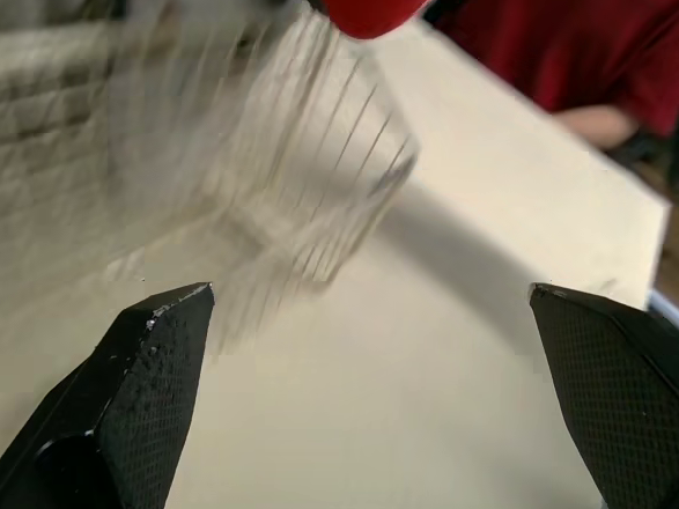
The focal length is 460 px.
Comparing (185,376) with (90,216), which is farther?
(90,216)

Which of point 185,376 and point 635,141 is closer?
point 185,376

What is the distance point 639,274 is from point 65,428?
49.9cm

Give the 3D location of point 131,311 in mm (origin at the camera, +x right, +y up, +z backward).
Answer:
(-35, -10, -74)

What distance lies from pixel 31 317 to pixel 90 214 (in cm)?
6.5

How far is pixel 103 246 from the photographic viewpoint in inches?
9.04

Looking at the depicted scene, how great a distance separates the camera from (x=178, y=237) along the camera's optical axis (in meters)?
0.253

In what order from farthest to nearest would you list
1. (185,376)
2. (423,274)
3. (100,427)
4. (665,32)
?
(665,32) → (423,274) → (185,376) → (100,427)

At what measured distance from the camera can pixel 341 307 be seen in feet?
0.875

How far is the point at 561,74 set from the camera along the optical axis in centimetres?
82.8

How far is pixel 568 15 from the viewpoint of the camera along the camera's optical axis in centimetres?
80.0

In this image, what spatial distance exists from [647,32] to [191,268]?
88.9cm

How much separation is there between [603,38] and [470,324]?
74.7 cm

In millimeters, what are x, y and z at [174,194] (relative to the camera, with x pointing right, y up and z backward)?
(-99, 36, -269)

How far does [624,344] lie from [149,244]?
0.745ft

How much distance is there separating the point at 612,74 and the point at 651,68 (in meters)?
0.057

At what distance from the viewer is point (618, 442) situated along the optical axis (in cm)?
7.0

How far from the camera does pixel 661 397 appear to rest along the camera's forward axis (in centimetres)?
6.2

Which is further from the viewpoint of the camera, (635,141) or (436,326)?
(635,141)

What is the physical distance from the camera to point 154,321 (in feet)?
0.230

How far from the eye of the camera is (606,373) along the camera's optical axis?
74mm

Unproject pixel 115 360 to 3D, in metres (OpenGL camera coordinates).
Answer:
(-0.032, -0.015, -0.063)

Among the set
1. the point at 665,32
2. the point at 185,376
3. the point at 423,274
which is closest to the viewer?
the point at 185,376
